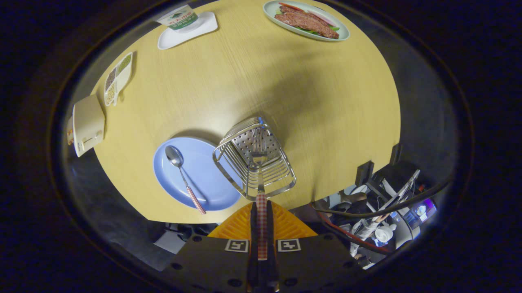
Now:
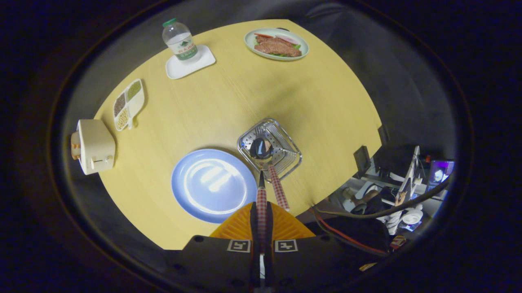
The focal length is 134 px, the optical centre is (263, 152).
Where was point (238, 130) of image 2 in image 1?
[230, 115]
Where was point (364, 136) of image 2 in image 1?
[376, 150]
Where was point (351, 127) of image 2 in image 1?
[367, 138]
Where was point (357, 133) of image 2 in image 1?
[370, 145]
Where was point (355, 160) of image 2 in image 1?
[357, 174]
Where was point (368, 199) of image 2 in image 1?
[355, 200]
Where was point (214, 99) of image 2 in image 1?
[206, 74]
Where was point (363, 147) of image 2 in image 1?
[371, 163]
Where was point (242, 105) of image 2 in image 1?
[240, 86]
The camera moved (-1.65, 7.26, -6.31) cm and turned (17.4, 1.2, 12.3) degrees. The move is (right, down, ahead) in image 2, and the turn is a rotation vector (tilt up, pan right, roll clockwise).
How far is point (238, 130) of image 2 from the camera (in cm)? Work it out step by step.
Same point in image 1: (230, 115)
Lens distortion: too large to triangulate
Depth: about 30.3 cm
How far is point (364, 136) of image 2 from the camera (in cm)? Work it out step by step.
Same point in image 1: (376, 150)
Lens distortion: too large to triangulate
Depth: about 36.1 cm
